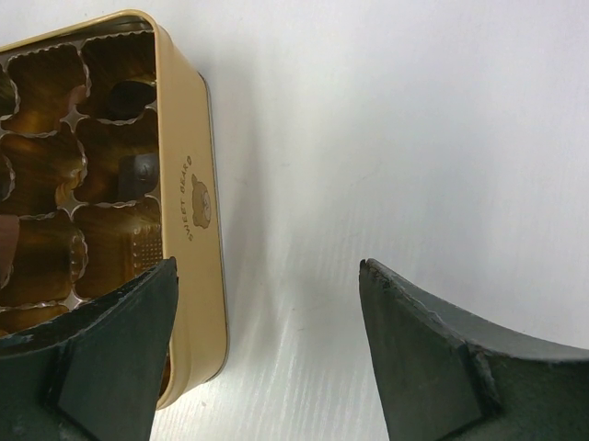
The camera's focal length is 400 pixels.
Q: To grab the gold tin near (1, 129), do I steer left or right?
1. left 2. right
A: 1
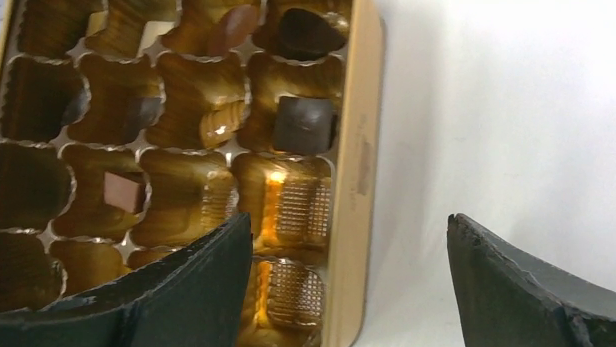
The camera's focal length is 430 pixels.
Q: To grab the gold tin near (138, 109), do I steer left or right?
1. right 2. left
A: 2
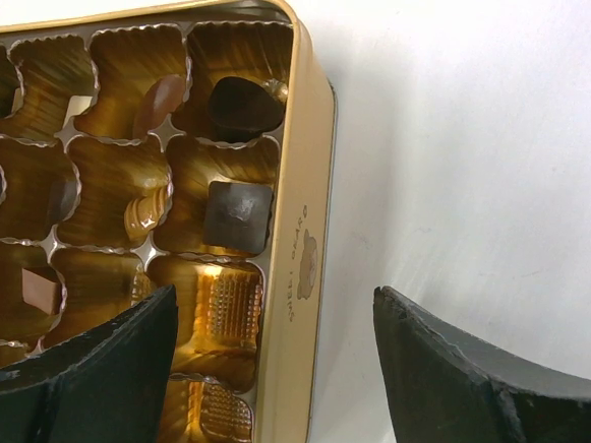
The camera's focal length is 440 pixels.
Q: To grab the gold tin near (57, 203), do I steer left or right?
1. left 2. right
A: 1
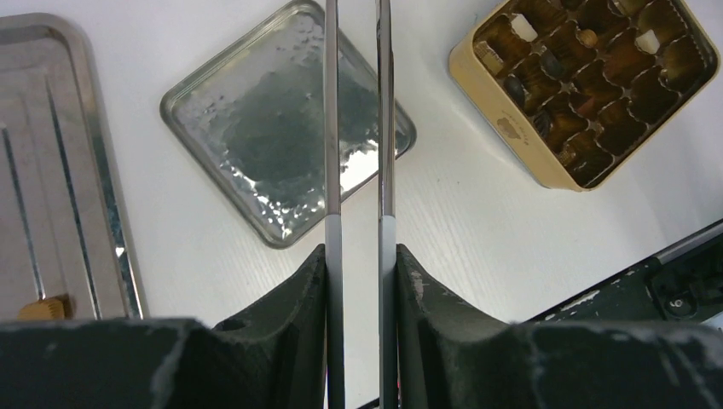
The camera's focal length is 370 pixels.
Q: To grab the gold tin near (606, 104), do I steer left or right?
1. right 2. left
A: 1
